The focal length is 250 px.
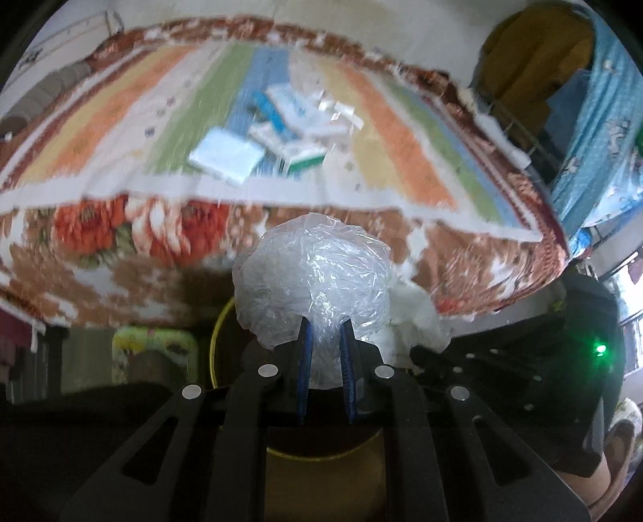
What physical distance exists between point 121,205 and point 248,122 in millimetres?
250

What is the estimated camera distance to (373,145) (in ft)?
1.445

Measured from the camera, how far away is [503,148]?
816 mm

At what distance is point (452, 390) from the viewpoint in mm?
62

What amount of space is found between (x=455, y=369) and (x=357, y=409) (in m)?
0.125

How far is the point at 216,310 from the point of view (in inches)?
15.50

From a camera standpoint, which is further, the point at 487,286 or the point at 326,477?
the point at 487,286

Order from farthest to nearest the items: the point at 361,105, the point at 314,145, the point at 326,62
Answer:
the point at 326,62 → the point at 361,105 → the point at 314,145

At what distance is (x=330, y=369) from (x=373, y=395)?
0.054m

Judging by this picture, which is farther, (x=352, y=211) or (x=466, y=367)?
(x=352, y=211)

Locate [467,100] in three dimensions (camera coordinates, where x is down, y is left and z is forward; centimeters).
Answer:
(-90.2, -78.1, 96.0)

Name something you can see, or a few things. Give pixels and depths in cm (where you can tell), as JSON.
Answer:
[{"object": "white bag", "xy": [418, 321], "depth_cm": 19.6}, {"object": "blue patterned curtain", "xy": [594, 140]}]

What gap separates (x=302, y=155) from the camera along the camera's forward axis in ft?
0.985

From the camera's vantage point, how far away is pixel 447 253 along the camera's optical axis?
367 millimetres

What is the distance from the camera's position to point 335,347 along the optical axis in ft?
0.389

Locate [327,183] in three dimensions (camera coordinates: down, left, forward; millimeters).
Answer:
(-112, -3, 325)

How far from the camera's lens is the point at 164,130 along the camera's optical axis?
28.9cm
